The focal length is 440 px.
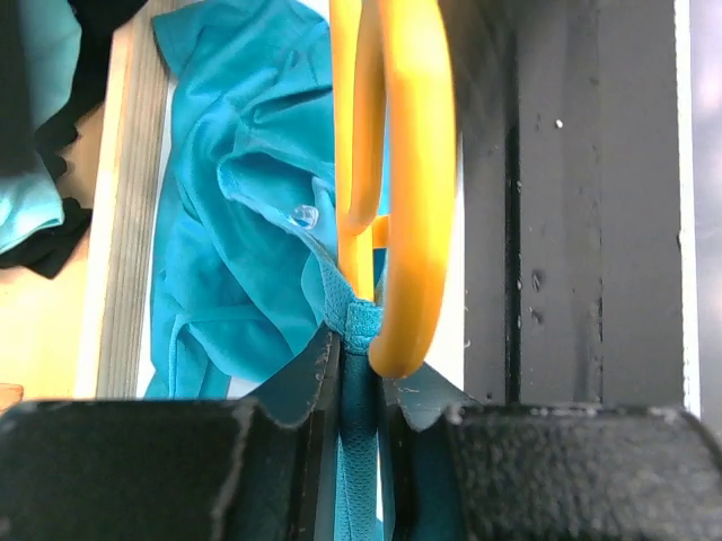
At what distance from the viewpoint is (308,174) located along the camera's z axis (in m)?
0.283

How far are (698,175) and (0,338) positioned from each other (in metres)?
0.574

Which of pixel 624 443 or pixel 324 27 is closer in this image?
pixel 624 443

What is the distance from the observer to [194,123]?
32.6 centimetres

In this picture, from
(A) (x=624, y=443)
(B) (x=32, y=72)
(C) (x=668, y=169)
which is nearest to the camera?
(A) (x=624, y=443)

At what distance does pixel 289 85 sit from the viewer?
0.338m

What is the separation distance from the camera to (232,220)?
0.319 metres

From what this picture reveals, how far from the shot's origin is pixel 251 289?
31.4 centimetres

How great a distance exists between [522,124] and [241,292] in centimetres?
25.4

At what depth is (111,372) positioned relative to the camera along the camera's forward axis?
0.327 meters

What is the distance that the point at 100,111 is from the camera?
14.65 inches

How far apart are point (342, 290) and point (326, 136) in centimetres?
23.1

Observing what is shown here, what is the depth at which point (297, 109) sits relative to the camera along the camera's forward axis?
0.334 m

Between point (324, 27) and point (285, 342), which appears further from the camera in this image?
point (324, 27)

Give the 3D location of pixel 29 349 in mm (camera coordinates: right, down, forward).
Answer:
(-280, 64, 365)

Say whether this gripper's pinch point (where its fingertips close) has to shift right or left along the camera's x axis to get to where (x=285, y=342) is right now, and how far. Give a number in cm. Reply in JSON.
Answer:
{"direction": "left", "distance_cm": 5.6}

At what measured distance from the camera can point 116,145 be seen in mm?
321

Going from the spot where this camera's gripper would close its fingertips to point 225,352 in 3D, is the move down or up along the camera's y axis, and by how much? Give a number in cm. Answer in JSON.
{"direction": "down", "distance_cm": 3.8}

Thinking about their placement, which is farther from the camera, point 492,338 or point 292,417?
point 492,338

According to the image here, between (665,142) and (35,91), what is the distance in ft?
1.532

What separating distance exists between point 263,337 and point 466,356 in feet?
0.511

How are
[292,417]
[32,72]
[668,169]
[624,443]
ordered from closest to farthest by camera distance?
[624,443] < [292,417] < [32,72] < [668,169]

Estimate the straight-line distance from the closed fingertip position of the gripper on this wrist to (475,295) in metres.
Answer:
0.215

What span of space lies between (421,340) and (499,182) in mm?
309

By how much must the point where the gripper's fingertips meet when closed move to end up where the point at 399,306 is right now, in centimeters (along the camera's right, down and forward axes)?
(0.7, -1.3, -8.3)

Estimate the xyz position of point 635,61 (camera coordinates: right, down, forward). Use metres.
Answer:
(0.209, -0.164, 0.336)

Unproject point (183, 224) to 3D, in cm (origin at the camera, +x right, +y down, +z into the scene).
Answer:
(-13.2, -3.6, 32.0)
